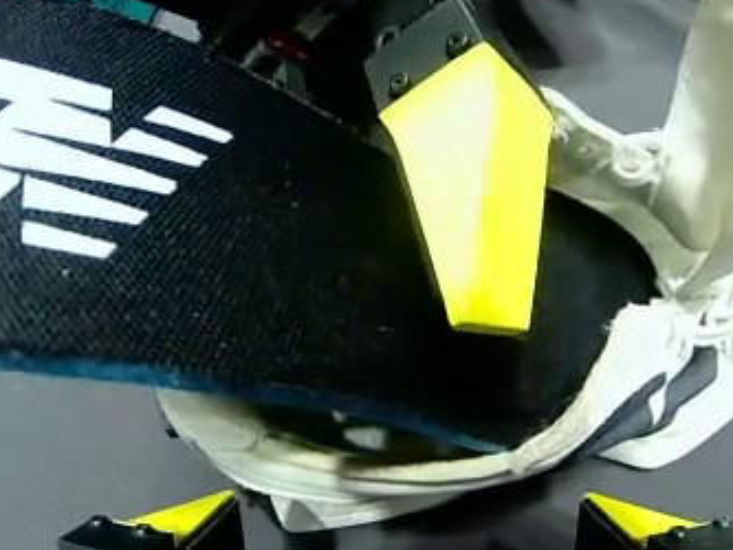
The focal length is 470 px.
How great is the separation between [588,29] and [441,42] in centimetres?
36.1

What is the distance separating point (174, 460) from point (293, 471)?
113mm

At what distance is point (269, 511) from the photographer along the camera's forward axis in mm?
173

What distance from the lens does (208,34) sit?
12.2cm

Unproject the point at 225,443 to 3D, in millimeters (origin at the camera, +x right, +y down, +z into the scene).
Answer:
(-35, 39, 103)

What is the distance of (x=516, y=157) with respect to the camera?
0.074 m

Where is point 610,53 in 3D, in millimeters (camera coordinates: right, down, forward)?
(192, -192, 318)

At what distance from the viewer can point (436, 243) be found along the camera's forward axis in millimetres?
70

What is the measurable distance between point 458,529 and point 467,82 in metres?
0.160

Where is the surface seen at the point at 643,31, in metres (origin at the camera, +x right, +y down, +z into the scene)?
(0.248, -0.243, 0.341)

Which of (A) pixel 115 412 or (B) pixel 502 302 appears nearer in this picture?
(B) pixel 502 302

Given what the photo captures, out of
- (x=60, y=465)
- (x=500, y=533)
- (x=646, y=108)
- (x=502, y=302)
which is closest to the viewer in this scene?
(x=502, y=302)

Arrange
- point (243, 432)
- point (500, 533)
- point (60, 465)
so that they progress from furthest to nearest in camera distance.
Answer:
1. point (60, 465)
2. point (500, 533)
3. point (243, 432)

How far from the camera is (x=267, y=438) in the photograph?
10.3 centimetres

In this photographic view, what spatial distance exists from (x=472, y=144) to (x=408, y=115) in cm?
1.4

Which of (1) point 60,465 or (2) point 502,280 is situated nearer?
(2) point 502,280

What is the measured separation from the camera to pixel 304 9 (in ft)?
0.335

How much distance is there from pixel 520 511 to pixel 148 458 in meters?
0.168

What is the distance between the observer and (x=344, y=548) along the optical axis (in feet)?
0.532

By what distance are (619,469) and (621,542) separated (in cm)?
10.8

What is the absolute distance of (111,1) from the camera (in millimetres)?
332

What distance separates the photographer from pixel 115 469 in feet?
0.615

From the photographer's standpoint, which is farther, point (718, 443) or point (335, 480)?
point (718, 443)
